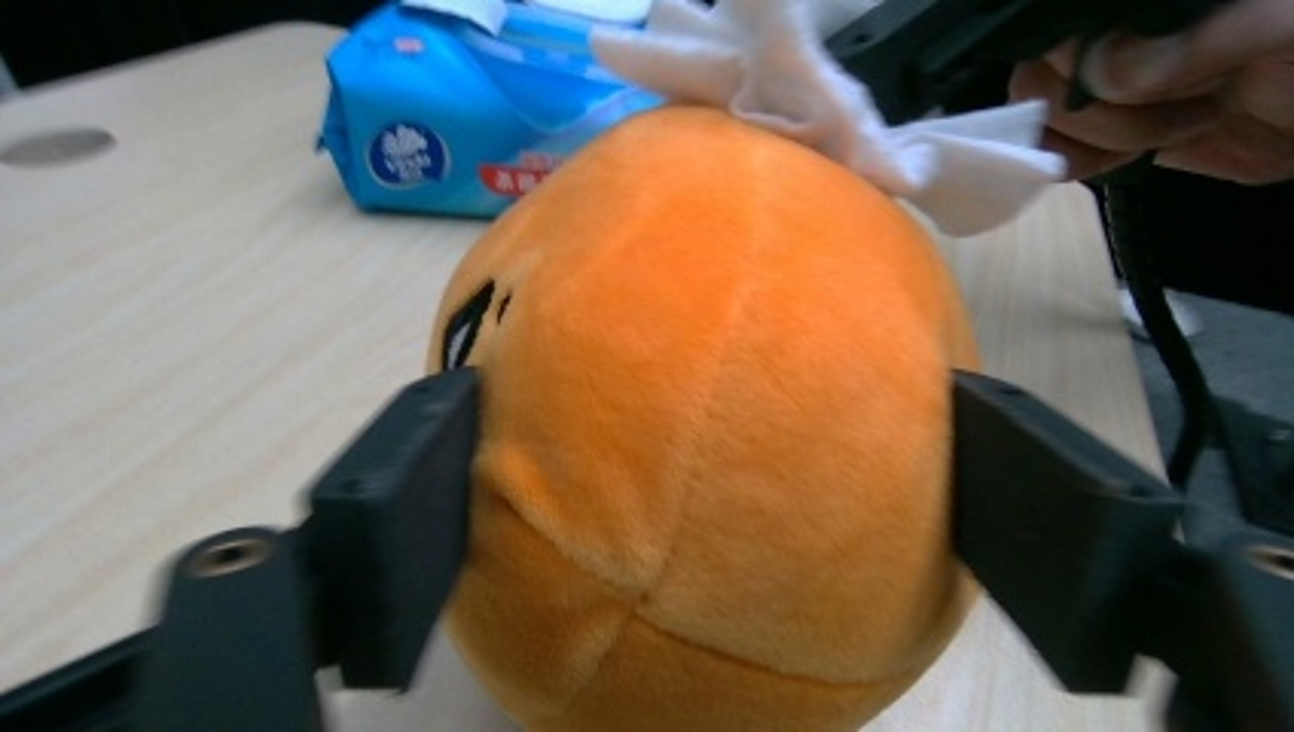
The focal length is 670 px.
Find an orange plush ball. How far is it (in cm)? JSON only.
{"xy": [703, 315], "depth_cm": 9.0}
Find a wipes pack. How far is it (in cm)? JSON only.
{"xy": [474, 96], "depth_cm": 27.3}
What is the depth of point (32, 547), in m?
0.170
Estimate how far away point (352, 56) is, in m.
0.274
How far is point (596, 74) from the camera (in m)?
0.284
